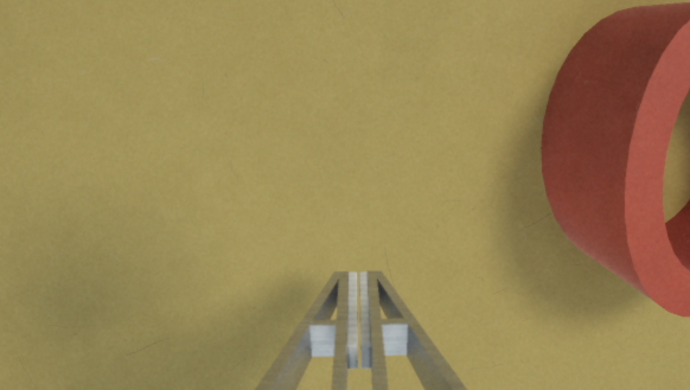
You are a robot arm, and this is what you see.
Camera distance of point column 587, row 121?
Approx. 13.2 centimeters.
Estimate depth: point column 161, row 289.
Approx. 15.7 centimeters.
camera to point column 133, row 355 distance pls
Approx. 16.3 centimeters.
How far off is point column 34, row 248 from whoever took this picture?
Approx. 14.8 centimeters.
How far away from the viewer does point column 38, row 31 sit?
Approx. 13.0 centimeters.
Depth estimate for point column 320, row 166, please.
Approx. 15.3 centimeters.
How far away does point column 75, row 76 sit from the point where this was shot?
Approx. 13.6 centimeters.
